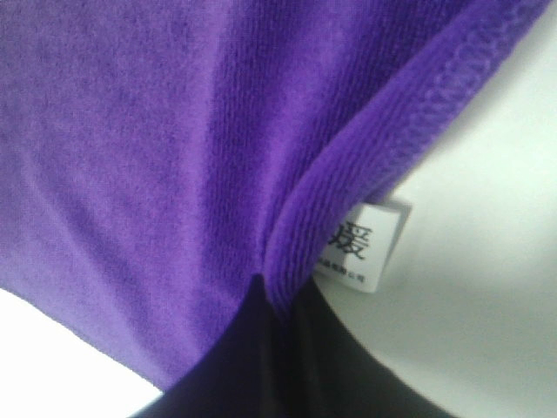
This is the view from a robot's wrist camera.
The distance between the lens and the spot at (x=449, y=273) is 0.093 metres.
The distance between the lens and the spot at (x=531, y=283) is 0.086 metres.
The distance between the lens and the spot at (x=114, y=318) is 0.158 metres.
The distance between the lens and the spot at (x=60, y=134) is 0.144 metres.
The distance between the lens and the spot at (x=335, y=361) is 0.076 metres.
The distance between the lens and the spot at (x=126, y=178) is 0.135 metres.
